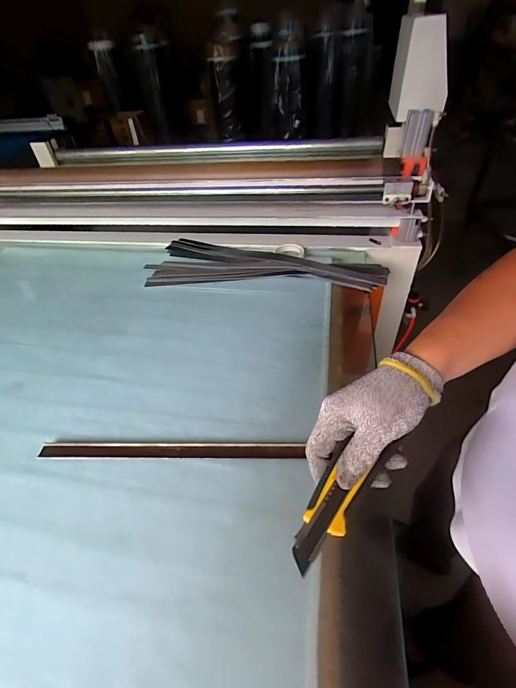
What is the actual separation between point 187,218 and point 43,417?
2.373ft

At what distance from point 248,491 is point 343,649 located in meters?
0.206

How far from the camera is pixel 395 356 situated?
11.94 inches

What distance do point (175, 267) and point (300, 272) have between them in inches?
14.94

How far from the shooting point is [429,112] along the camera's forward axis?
0.845 metres

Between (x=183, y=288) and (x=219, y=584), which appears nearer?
(x=219, y=584)

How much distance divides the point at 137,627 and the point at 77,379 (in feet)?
1.550

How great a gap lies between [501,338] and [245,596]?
1.359 ft

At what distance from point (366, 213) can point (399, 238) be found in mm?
123

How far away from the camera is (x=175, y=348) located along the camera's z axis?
0.752 metres

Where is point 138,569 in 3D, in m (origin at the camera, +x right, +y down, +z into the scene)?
(-0.159, 0.299, 0.446)

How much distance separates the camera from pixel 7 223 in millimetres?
1324

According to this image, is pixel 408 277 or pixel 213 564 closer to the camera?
pixel 213 564

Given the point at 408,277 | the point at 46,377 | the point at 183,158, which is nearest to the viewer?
the point at 46,377

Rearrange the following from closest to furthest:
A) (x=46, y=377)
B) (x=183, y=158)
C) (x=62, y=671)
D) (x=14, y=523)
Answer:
(x=62, y=671) < (x=14, y=523) < (x=46, y=377) < (x=183, y=158)

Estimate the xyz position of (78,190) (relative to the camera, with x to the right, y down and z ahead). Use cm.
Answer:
(-59.9, -51.3, 112.1)

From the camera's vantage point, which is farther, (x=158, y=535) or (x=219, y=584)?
(x=158, y=535)

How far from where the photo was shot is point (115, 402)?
0.655 metres

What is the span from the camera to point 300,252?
0.998 metres

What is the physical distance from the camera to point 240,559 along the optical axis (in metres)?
0.444

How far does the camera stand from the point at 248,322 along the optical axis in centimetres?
78.7

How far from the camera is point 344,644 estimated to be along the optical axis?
371mm

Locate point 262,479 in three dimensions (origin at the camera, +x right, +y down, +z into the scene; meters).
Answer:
(0.007, 0.207, 0.513)
